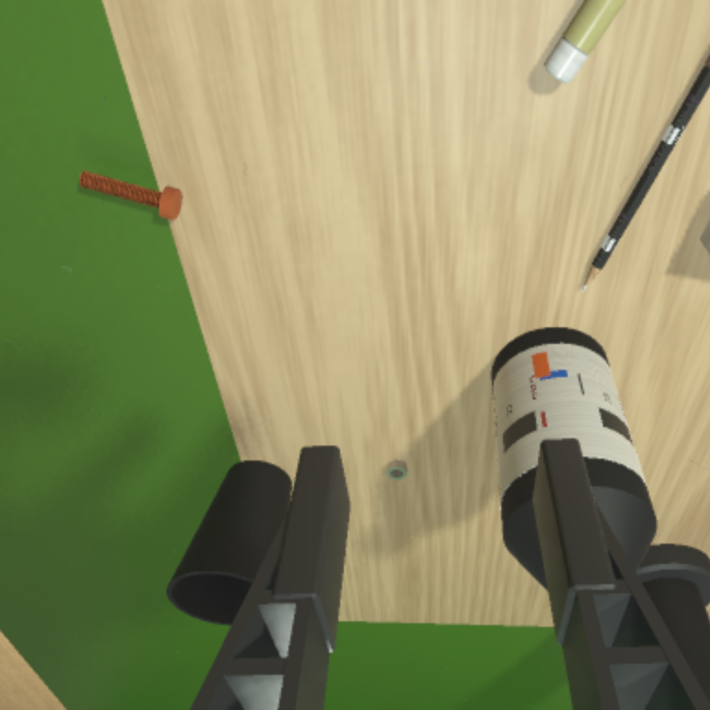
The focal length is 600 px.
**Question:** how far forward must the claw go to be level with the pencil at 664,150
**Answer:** 7 inches

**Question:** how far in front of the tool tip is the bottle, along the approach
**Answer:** 5 inches

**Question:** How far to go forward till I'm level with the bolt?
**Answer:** 7 inches

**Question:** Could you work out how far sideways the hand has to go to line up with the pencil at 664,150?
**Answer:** right: 4 inches

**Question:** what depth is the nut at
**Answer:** 16 inches

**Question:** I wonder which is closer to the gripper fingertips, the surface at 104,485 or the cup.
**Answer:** the cup

